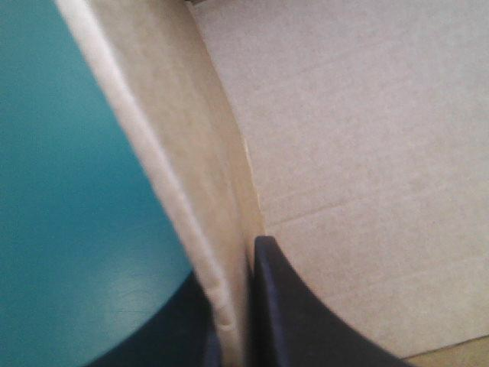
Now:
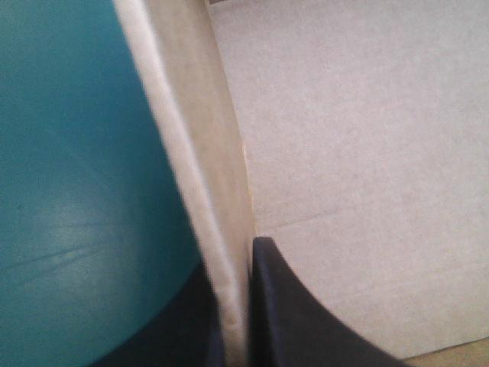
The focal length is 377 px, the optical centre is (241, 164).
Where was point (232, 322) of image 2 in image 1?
moved
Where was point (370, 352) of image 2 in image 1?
on the gripper
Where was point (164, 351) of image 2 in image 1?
on the gripper
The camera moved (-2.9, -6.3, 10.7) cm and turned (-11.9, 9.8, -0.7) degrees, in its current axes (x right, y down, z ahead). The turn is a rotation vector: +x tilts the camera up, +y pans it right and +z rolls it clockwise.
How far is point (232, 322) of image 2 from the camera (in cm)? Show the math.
Same point in image 1: it moved, so can't triangulate
Depth: about 8.5 cm
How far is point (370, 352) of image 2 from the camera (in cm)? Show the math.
Same point in image 1: it moves with the camera, so can't triangulate
Depth: about 6.2 cm
